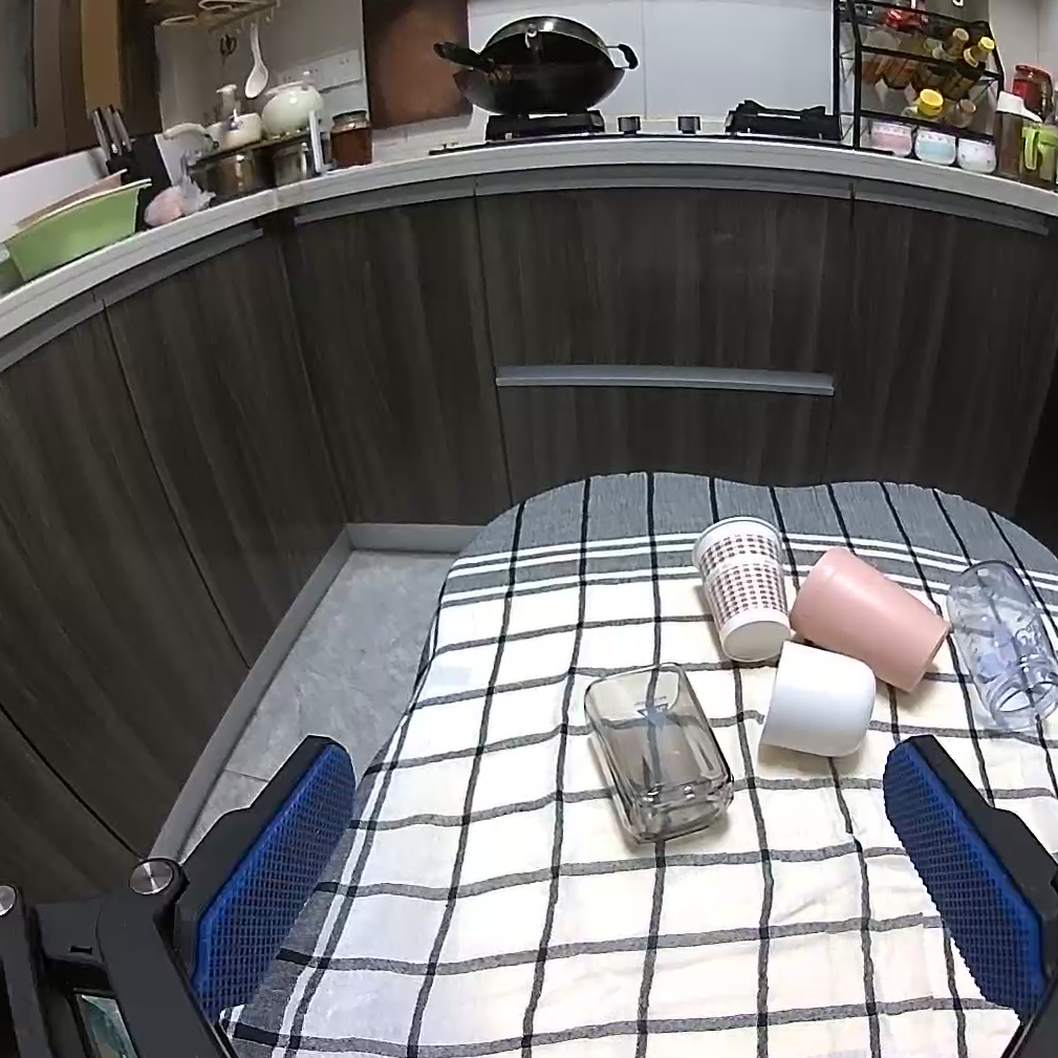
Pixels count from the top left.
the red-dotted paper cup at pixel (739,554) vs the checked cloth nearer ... The checked cloth
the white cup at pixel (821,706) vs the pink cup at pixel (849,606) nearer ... The white cup
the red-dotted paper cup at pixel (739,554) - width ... 6.1 cm
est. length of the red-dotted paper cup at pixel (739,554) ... 10.9 cm
